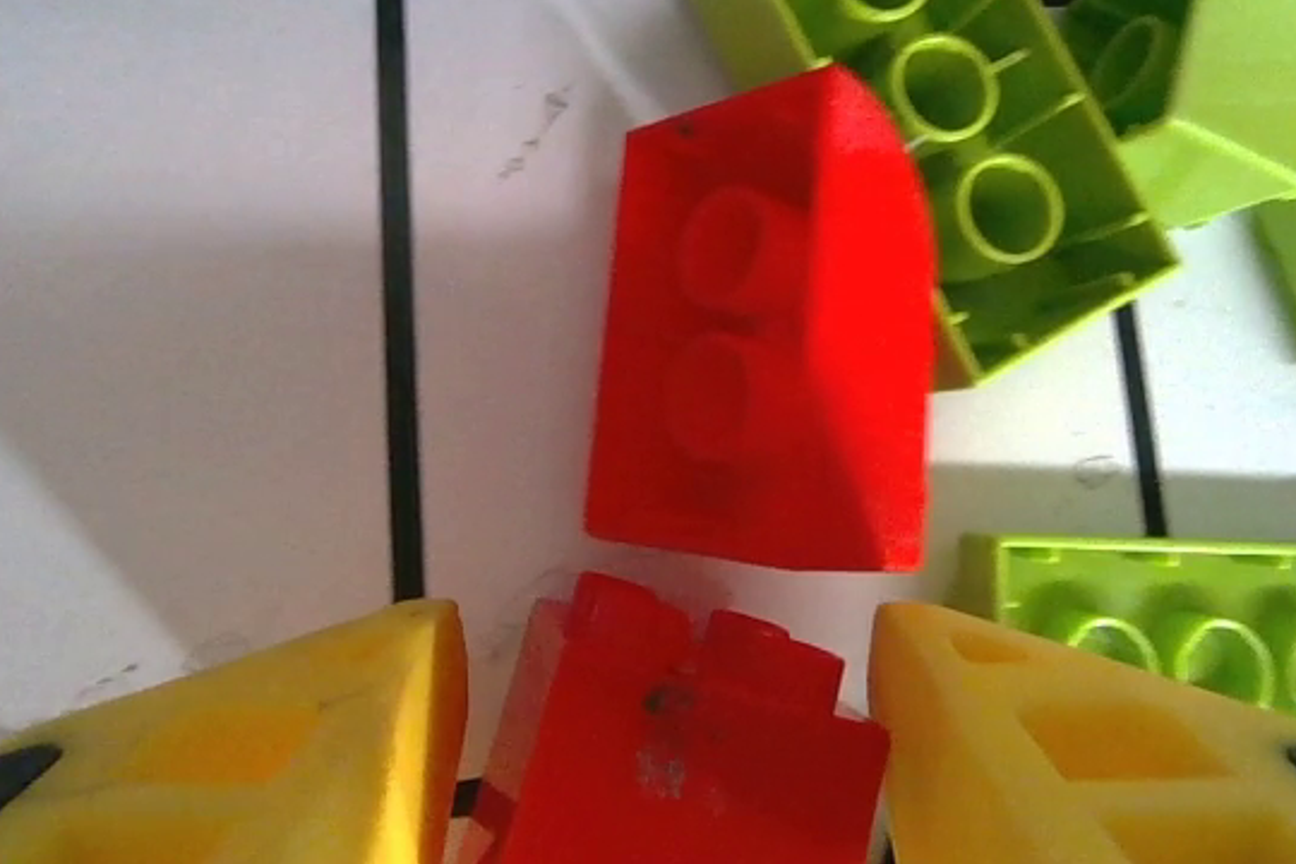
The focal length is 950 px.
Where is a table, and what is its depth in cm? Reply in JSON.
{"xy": [128, 322], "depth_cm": 10.8}
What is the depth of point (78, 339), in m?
0.107
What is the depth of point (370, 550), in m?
0.109
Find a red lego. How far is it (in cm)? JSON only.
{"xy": [692, 757], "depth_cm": 8.5}
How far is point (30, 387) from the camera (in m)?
0.105
